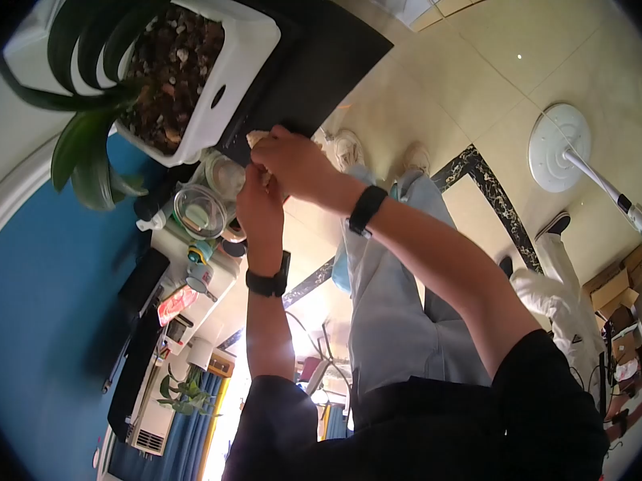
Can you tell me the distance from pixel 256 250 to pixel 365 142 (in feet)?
2.402

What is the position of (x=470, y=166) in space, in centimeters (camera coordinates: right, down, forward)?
(61.6, -30.7, 85.1)

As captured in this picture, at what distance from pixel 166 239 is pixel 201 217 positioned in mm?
358

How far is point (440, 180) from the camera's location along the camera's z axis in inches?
36.00

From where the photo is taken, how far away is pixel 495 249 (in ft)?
3.361

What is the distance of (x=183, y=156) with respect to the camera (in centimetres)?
22.1

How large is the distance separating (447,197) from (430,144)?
0.806ft

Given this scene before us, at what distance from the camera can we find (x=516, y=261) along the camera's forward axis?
1071 millimetres

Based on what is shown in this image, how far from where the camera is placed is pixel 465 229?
39.88 inches

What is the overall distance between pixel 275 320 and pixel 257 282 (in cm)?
6.4

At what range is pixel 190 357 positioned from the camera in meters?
2.696

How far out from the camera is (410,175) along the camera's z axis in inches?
33.01

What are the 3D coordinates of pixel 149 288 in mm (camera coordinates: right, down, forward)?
(-589, 162, 685)

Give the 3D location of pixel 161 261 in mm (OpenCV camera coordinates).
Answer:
(-546, 70, 718)

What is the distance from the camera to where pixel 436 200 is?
30.42 inches

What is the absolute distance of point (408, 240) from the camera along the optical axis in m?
0.254
